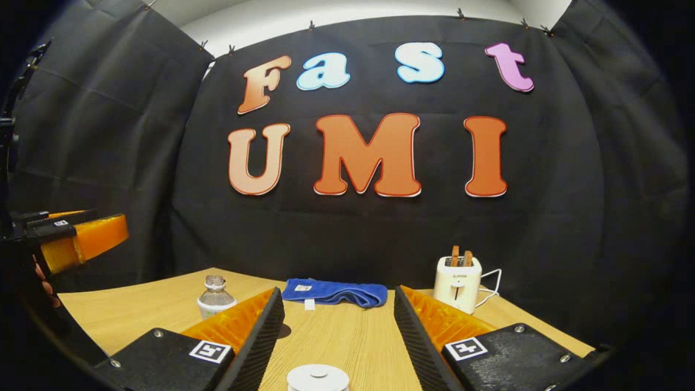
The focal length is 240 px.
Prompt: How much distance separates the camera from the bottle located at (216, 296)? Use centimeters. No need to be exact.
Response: Around 24 centimeters.

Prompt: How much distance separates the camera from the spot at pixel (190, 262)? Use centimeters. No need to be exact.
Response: Around 87 centimeters.

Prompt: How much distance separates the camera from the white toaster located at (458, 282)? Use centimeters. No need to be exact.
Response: Around 47 centimeters.

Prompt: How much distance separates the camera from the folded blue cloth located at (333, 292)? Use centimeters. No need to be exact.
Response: Around 64 centimeters.

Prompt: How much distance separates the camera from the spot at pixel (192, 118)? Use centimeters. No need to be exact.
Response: Around 98 centimeters.

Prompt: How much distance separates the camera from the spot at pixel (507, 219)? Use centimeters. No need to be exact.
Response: Around 62 centimeters.

